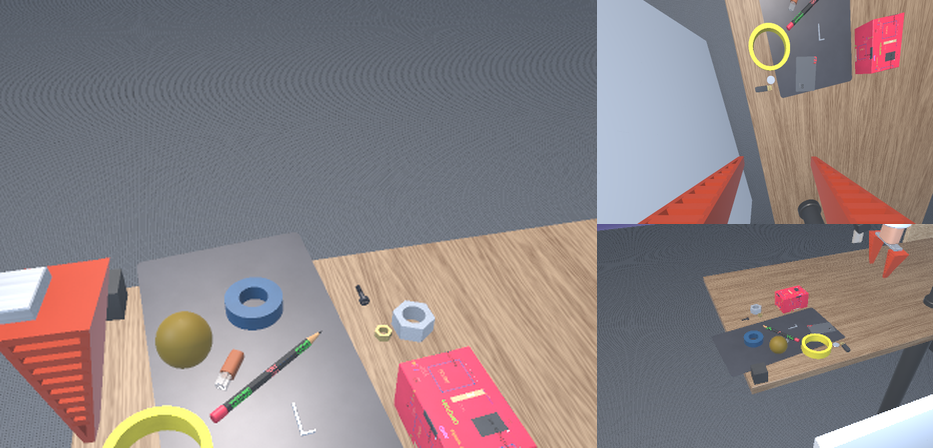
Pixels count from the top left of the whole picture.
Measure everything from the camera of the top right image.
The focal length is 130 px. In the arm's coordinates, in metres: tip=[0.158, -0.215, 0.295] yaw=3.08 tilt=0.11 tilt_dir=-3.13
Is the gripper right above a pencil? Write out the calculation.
Pencil: pixel (806, 9)
Going straight down, the gripper lands at: (767, 107)
Gap right in the image ≈ 0.091 m
Gap up in the image ≈ 0.221 m
Image right, in the arm's axes = (cos(yaw), sin(yaw)) = (cos(3.08), sin(3.08)) = (-0.998, 0.062)
Image up, in the arm's axes = (-sin(yaw), cos(yaw)) = (-0.062, -0.998)
Move = gap right × image right + gap up × image up = 0.091 × (-0.998, 0.062) + 0.221 × (-0.062, -0.998) = (-0.105, -0.215) m
Target = tip + move = (0.158, -0.215) + (-0.105, -0.215) = (0.053, -0.430) m
Length of the move = √((-0.105)² + (-0.215)²) = 0.239 m
Lined up (within 0.02 m)? 0.239 ≥ 0.02, so no
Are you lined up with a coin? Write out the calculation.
Coin: pixel (771, 80)
Going straight down, the gripper lands at: (767, 107)
Gap right in the image ≈ 0.011 m
Gap up in the image ≈ 0.071 m
Image right, in the arm's axes = (cos(yaw), sin(yaw)) = (cos(3.08), sin(3.08)) = (-0.998, 0.062)
Image up, in the arm's axes = (-sin(yaw), cos(yaw)) = (-0.062, -0.998)
Move = gap right × image right + gap up × image up = 0.011 × (-0.998, 0.062) + 0.071 × (-0.062, -0.998) = (-0.015, -0.070) m
Target = tip + move = (0.158, -0.215) + (-0.015, -0.070) = (0.143, -0.285) m
Length of the move = √((-0.015)² + (-0.070)²) = 0.072 m
Lined up (within 0.02 m)? 0.072 ≥ 0.02, so no
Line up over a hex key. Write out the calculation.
Hex key: pixel (819, 34)
Going straight down, the gripper lands at: (767, 107)
Gap right in the image ≈ 0.129 m
Gap up in the image ≈ 0.175 m
Image right, in the arm's axes = (cos(yaw), sin(yaw)) = (cos(3.08), sin(3.08)) = (-0.998, 0.062)
Image up, in the arm's axes = (-sin(yaw), cos(yaw)) = (-0.062, -0.998)
Move = gap right × image right + gap up × image up = 0.129 × (-0.998, 0.062) + 0.175 × (-0.062, -0.998) = (-0.140, -0.167) m
Target = tip + move = (0.158, -0.215) + (-0.140, -0.167) = (0.018, -0.382) m
Length of the move = √((-0.140)² + (-0.167)²) = 0.218 m
Lined up already (within 0.02 m)? 0.218 ≥ 0.02, so no
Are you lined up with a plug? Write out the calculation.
Plug: pixel (763, 88)
Going straight down, the gripper lands at: (767, 107)
Gap right in the image ≈ -0.009 m
Gap up in the image ≈ 0.051 m
Image right, in the arm's axes = (cos(yaw), sin(yaw)) = (cos(3.08), sin(3.08)) = (-0.998, 0.062)
Image up, in the arm's axes = (-sin(yaw), cos(yaw)) = (-0.062, -0.998)
Move = gap right × image right + gap up × image up = -0.009 × (-0.998, 0.062) + 0.051 × (-0.062, -0.998) = (0.006, -0.051) m
Target = tip + move = (0.158, -0.215) + (0.006, -0.051) = (0.164, -0.266) m
Length of the move = √(0.006² + (-0.051)²) = 0.051 m
Lined up (within 0.02 m)? 0.051 ≥ 0.02, so no
